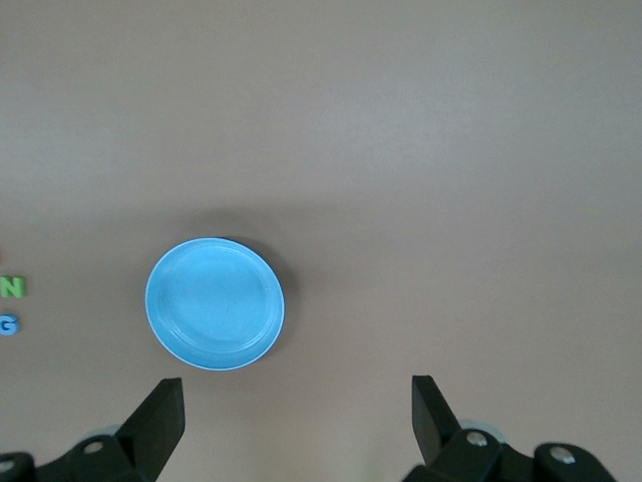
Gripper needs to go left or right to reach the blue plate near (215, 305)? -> Left for the blue plate.
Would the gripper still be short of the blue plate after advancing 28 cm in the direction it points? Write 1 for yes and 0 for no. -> 1
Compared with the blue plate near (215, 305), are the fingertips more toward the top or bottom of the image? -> The fingertips are closer to the bottom edge than the blue plate near (215, 305).
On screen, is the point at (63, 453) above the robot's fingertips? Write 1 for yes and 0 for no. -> 0.
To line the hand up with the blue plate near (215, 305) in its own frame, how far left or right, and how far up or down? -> The gripper should go 14.4 cm left and 8.0 cm down.
